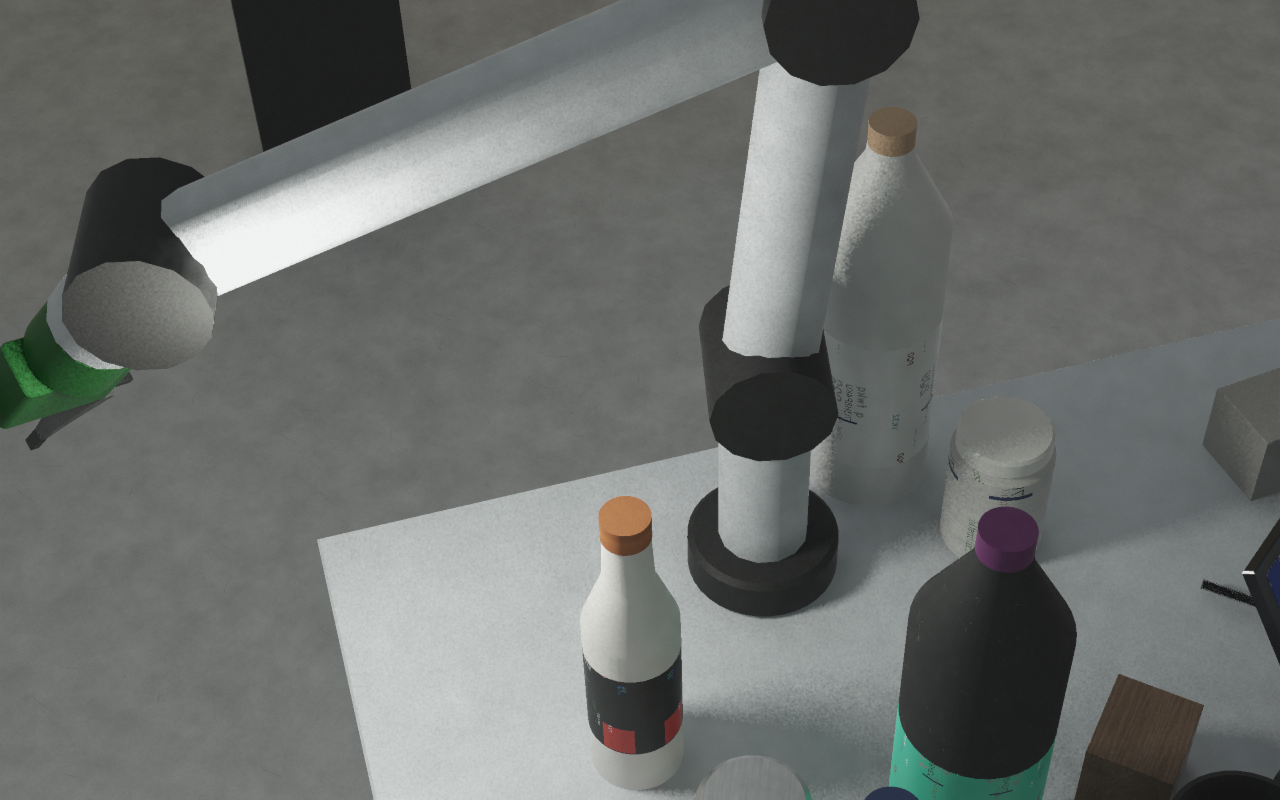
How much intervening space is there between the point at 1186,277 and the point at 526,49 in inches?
77.62

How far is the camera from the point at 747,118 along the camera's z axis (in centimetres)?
307.2

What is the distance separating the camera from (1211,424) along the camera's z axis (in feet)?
4.548

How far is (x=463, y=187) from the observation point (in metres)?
1.017

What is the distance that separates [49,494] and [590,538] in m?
1.400

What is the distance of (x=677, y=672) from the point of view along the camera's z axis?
1154mm

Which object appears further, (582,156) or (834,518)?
(582,156)

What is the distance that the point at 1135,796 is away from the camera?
115.9cm

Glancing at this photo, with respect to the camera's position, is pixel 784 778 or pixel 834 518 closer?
pixel 784 778

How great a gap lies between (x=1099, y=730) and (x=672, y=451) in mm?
1427

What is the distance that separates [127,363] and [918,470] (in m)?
0.590

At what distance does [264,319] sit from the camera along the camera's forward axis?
2.771 meters

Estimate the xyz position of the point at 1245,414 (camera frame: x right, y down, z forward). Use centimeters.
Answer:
(42.7, 1.0, 134.5)

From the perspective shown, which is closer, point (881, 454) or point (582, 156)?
point (881, 454)

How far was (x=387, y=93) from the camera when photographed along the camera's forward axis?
2947 mm

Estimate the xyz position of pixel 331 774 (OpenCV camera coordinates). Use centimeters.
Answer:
(-35.9, 43.6, 222.1)

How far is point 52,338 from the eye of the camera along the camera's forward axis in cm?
107.4

